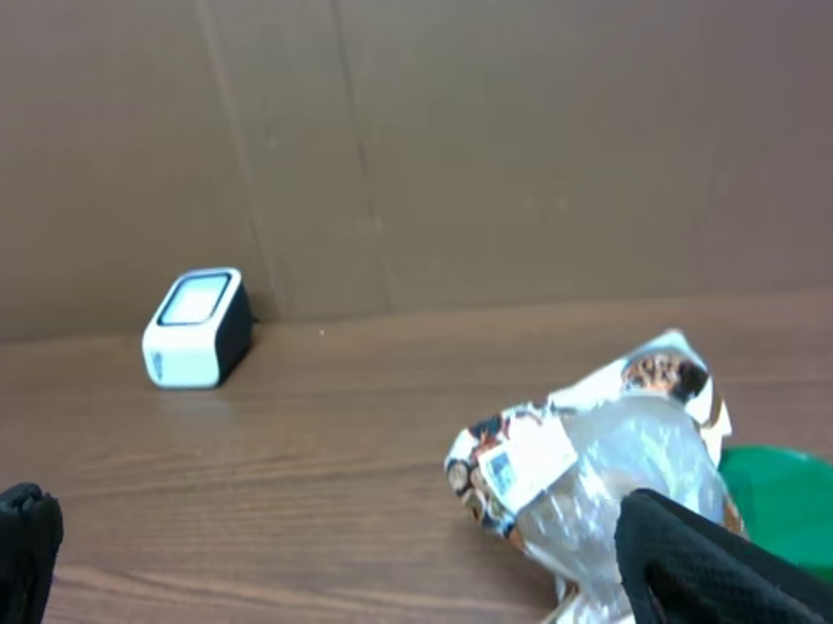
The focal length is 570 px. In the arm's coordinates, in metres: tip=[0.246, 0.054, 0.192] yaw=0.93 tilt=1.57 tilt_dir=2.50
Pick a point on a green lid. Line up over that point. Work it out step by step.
Green lid: pixel (806, 510)
Where the gripper would land: below the image
Offset right in the image ≈ 0.159 m
Offset up in the image ≈ 0.099 m
Image right, in the arm's axes = (cos(yaw), sin(yaw)) = (cos(0.93), sin(0.93)) = (0.598, 0.802)
Image up, in the arm's axes = (-sin(yaw), cos(yaw)) = (-0.802, 0.598)
Move = offset right × image right + offset up × image up = 0.159 × (0.598, 0.802) + 0.099 × (-0.802, 0.598) = (0.016, 0.187) m
New position = tip + move = (0.246, 0.054) + (0.016, 0.187) = (0.262, 0.241) m
Distance to move = √(0.016² + 0.187²) = 0.188 m
Lined up to begin with (within 0.02 m)? 0.188 ≥ 0.02, so no
